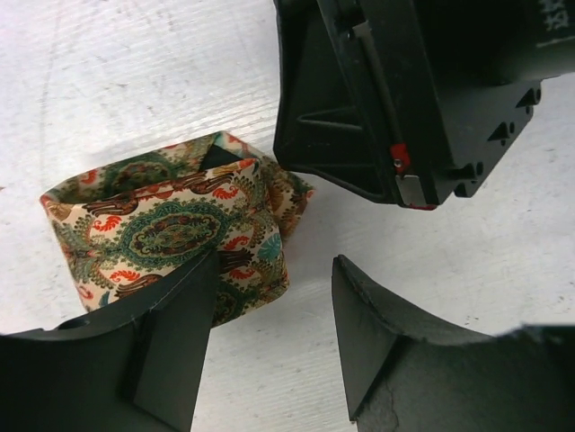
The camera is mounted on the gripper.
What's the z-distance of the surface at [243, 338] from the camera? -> 20 centimeters.
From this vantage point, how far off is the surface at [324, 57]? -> 11 centimeters.
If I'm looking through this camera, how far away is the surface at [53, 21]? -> 17 centimeters.
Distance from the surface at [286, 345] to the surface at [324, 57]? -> 15 centimeters.
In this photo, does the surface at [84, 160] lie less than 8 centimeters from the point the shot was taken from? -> No.
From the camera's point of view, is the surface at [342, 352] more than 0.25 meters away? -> No.
